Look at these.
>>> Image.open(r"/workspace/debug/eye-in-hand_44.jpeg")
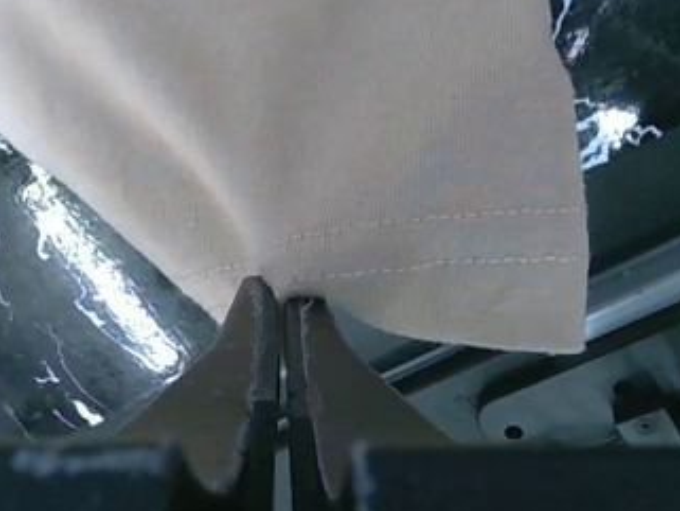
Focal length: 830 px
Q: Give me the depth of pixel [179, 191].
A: about 9.9 inches
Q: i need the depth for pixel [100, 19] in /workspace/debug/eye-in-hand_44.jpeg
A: about 9.7 inches
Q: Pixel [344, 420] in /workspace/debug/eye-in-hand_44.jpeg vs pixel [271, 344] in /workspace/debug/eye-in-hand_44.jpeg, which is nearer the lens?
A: pixel [344, 420] in /workspace/debug/eye-in-hand_44.jpeg
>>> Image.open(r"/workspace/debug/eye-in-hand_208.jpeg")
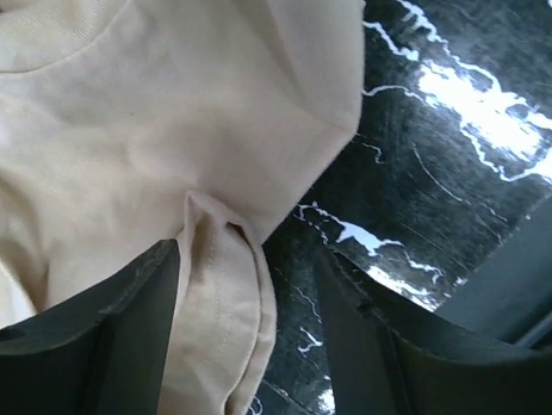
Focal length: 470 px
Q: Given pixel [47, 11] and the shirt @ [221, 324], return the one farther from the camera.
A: the shirt @ [221, 324]
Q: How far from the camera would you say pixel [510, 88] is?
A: about 5.9 inches
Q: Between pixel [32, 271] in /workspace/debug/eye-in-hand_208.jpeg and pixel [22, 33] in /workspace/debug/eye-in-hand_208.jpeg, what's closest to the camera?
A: pixel [22, 33] in /workspace/debug/eye-in-hand_208.jpeg
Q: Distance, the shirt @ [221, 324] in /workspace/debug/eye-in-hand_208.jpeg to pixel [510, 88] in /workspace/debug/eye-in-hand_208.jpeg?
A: about 5.1 inches
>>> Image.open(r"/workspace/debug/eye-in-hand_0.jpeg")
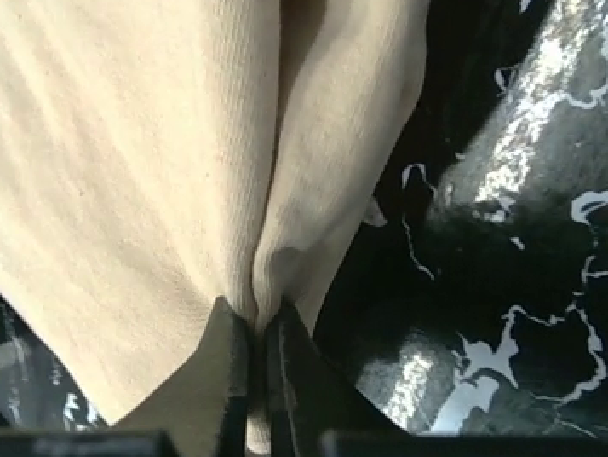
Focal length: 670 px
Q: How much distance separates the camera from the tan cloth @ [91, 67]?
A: about 6.1 inches
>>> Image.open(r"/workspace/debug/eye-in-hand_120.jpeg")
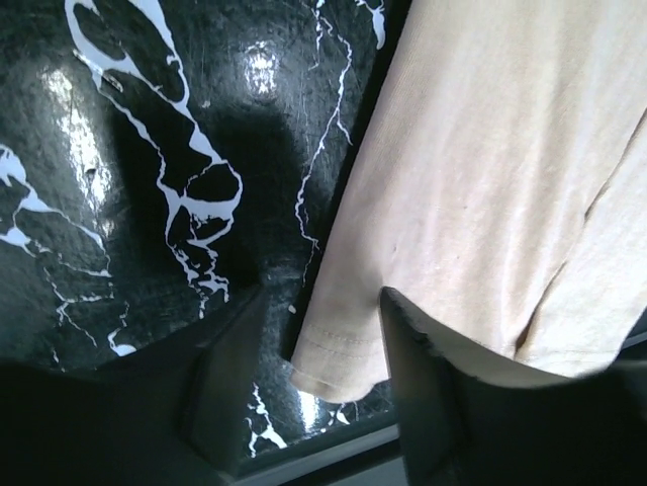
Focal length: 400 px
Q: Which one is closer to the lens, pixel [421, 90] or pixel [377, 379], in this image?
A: pixel [421, 90]
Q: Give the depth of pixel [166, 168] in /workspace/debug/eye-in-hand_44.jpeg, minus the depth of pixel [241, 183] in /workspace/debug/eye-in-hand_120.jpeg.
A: 4.7 inches
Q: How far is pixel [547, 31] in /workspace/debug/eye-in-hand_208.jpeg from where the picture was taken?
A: about 5.7 inches
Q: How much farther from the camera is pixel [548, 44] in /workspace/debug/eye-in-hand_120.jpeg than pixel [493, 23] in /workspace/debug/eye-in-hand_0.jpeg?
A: 1.4 inches
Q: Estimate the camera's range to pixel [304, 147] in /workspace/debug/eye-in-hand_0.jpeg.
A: about 4.5 inches
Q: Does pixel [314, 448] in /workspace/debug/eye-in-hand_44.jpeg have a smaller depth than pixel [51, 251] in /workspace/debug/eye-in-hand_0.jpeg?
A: yes
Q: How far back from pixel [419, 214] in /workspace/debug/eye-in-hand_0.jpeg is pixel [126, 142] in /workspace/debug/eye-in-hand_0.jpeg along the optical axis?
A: about 0.9 inches
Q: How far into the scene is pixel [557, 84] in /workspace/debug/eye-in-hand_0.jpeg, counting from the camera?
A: about 4.1 inches
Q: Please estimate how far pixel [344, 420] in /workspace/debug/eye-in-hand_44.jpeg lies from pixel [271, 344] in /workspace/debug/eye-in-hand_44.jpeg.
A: about 1.1 inches
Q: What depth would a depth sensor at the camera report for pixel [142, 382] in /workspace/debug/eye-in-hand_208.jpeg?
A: about 4.1 inches
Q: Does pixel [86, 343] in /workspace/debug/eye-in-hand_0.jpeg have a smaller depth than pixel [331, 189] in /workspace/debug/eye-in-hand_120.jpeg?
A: no
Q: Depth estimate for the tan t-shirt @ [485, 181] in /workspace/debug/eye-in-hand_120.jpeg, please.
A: about 6.3 inches
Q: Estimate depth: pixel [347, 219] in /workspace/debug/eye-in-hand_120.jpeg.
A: about 5.8 inches
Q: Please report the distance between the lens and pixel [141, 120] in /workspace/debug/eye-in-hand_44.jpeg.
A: about 9.9 inches
